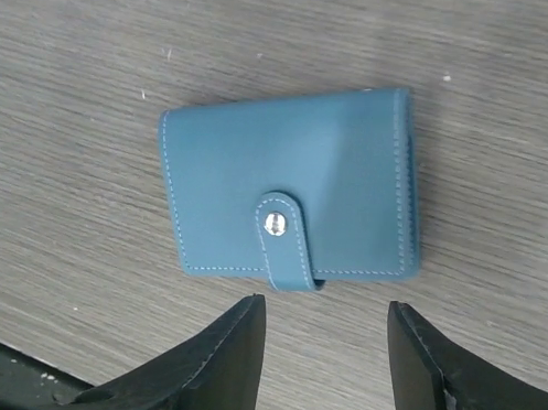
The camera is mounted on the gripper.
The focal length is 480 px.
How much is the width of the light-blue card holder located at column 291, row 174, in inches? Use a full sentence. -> In reality, the light-blue card holder located at column 291, row 174 is 4.1 inches wide.
